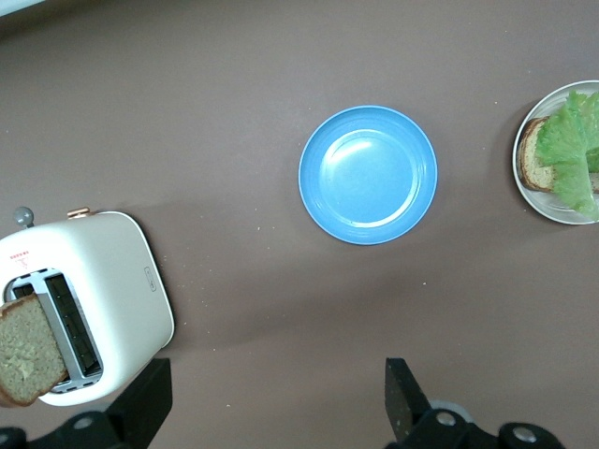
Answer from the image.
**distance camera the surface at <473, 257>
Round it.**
55 centimetres

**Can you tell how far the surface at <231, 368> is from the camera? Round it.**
59 centimetres

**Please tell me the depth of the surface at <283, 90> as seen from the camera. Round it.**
54 centimetres

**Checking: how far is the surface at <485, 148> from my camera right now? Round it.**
53 centimetres

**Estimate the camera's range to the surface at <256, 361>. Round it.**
59 centimetres

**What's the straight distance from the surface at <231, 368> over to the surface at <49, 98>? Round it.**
51 centimetres

